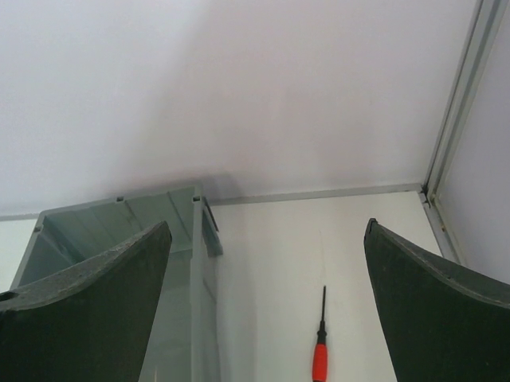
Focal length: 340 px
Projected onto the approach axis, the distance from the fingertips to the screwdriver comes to 0.051 m.
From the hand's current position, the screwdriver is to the right.
